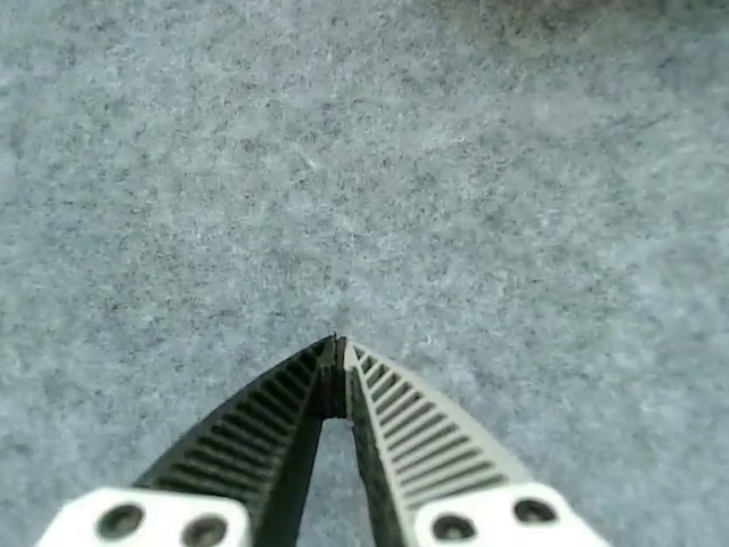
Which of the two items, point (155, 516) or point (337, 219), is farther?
point (337, 219)

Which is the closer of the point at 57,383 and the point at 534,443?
the point at 534,443

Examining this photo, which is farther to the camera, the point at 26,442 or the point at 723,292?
the point at 26,442

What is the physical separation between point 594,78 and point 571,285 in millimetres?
54

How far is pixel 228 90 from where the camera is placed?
150mm

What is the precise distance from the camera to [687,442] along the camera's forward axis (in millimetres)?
123

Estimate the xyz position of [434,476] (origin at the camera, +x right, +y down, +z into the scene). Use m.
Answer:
(0.011, 0.033, 0.082)

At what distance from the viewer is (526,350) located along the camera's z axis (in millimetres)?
131

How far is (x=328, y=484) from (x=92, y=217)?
10.4 cm

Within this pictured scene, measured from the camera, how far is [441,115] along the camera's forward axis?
140 millimetres

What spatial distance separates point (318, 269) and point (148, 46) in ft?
0.285

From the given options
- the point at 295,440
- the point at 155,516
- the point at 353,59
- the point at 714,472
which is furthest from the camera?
the point at 353,59

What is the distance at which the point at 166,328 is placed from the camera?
14.7 centimetres

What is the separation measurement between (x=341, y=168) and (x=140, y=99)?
0.066 m

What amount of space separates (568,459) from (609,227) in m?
0.059

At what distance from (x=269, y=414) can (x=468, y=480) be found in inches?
1.55

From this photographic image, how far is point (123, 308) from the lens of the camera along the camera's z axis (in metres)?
0.150

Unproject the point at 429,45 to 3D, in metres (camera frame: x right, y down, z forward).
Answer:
(0.018, -0.063, 0.142)

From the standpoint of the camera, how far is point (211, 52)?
15.2cm

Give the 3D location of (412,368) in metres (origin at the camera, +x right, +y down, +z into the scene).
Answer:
(0.013, 0.025, 0.135)

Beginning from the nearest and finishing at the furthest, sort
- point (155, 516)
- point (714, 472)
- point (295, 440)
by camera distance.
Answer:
point (155, 516), point (295, 440), point (714, 472)

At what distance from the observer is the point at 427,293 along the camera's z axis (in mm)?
136

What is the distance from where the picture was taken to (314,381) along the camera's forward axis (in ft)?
0.365
